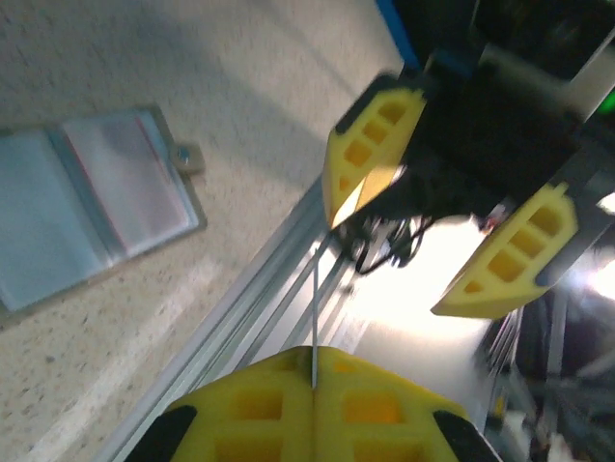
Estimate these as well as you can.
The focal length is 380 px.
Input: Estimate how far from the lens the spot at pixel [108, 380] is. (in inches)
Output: 9.7 inches
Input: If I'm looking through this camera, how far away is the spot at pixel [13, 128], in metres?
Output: 0.227 metres
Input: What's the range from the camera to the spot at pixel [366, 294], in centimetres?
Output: 45.8 centimetres
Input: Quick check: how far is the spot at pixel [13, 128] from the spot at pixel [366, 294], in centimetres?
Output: 36.9 centimetres
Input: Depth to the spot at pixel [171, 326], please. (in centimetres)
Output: 28.3 centimetres
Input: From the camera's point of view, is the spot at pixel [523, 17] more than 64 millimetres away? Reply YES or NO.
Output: YES
